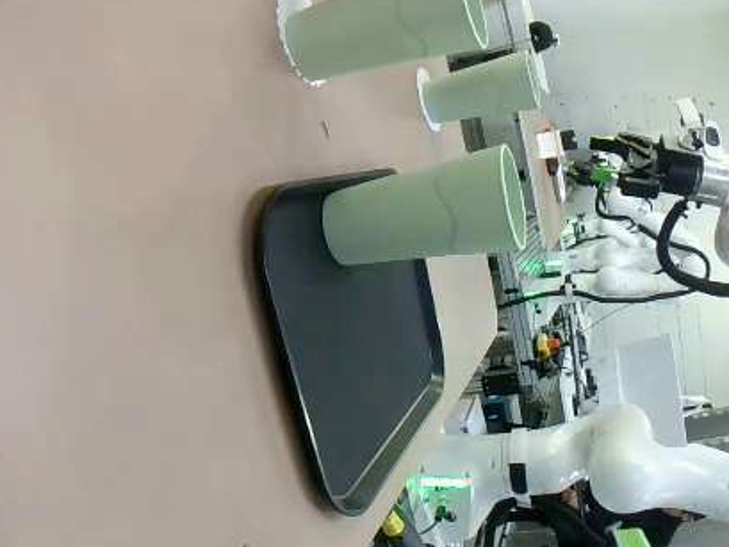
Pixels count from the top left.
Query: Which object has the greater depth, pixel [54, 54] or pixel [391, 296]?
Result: Pixel [391, 296].
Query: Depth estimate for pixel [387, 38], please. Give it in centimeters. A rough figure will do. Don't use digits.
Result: Fifty centimetres.
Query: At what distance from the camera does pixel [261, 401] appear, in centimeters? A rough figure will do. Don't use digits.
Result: Forty-two centimetres.
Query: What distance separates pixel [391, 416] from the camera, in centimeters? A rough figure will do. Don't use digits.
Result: Sixty-one centimetres.
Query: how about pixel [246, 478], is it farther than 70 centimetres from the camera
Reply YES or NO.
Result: NO.
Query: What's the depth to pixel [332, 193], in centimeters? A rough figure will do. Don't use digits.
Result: Fifty-seven centimetres.
